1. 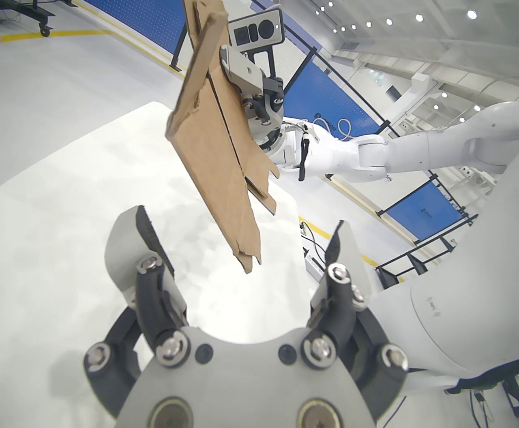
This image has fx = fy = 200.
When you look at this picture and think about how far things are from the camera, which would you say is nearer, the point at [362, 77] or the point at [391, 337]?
point at [391, 337]
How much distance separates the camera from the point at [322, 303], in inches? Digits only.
3.1
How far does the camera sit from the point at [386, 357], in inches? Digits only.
2.5
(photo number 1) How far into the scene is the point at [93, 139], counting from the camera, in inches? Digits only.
14.4
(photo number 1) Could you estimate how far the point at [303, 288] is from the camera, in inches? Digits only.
19.0
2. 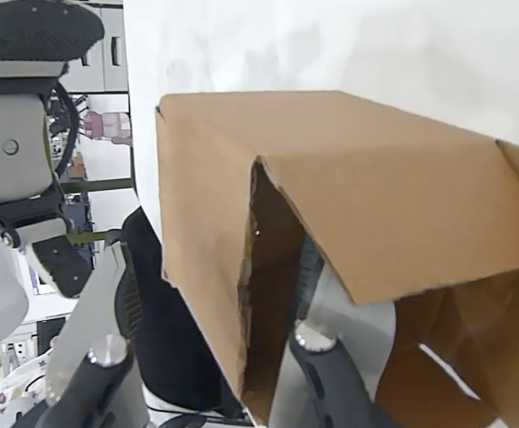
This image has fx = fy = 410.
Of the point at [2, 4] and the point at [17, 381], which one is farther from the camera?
point at [17, 381]
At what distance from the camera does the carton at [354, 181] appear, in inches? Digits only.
3.6
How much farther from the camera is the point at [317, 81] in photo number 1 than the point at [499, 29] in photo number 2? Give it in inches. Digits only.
93.3
